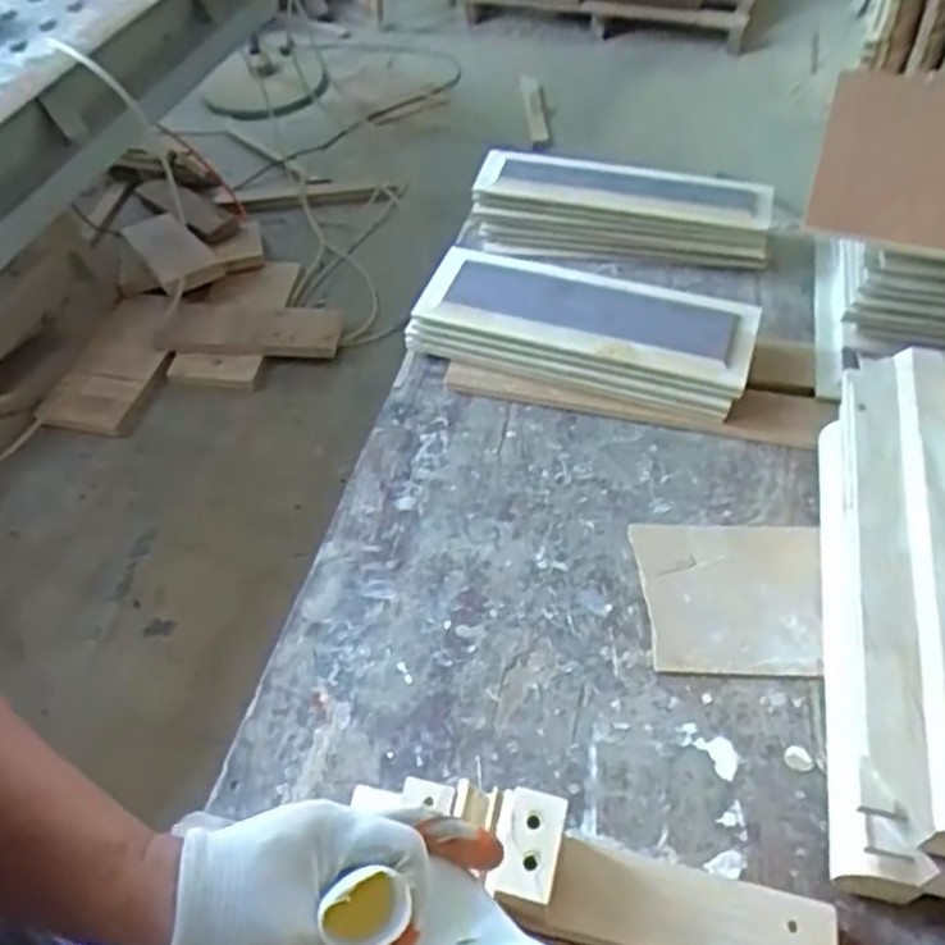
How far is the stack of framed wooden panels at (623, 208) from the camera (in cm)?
102.5
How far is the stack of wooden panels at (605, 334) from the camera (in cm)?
94.1
